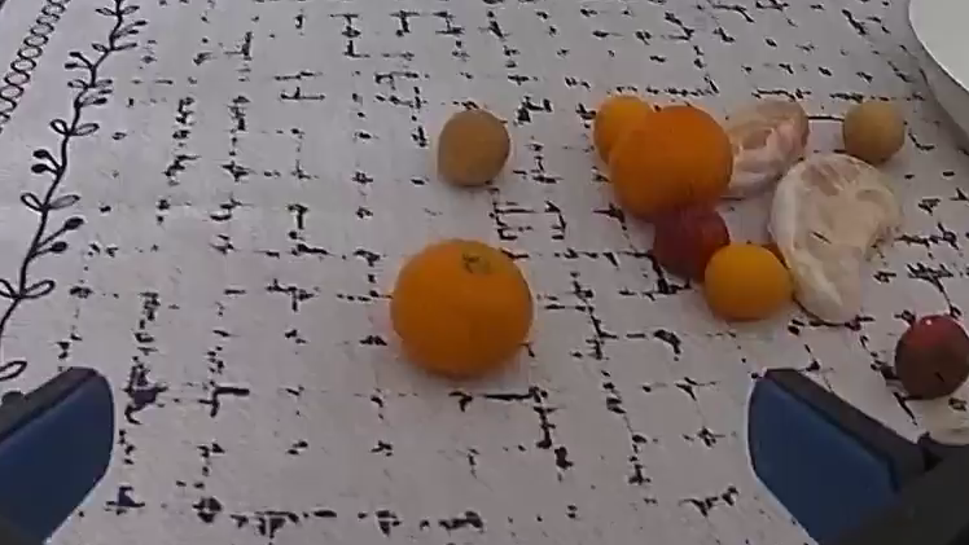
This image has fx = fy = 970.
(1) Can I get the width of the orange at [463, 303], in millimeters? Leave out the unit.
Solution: 37
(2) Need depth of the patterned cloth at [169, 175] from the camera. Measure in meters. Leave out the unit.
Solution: 0.325
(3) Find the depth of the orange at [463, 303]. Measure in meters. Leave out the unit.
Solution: 0.250
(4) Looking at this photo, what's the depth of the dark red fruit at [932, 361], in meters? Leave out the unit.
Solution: 0.254
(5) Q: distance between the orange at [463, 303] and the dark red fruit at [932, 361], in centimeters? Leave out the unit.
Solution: 14.1
